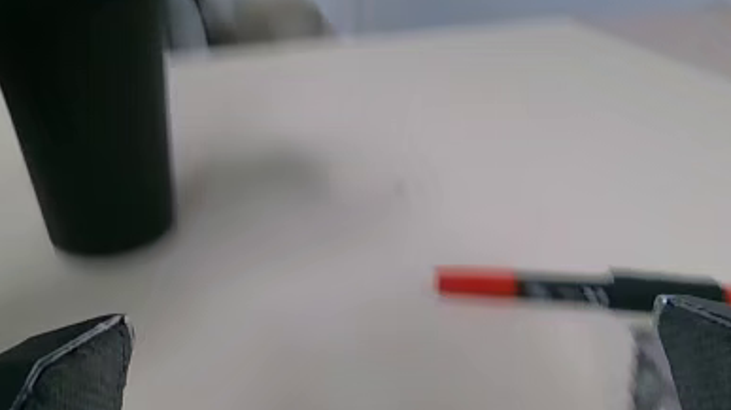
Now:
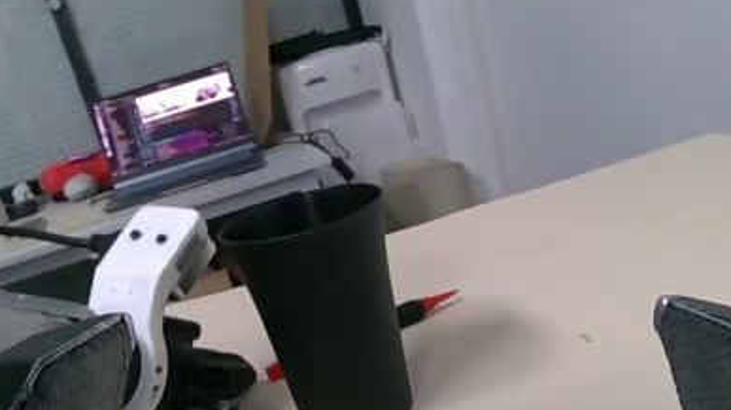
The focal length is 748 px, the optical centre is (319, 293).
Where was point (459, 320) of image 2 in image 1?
[271, 153]
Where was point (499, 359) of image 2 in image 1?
[302, 200]
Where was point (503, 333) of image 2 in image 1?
[312, 174]
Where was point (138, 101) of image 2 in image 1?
out of view
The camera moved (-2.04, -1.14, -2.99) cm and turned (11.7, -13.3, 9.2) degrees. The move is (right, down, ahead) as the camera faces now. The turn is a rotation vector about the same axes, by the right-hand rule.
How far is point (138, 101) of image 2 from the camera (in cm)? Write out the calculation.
Same point in image 1: out of view, so can't triangulate
Estimated depth ~ 165.7 cm
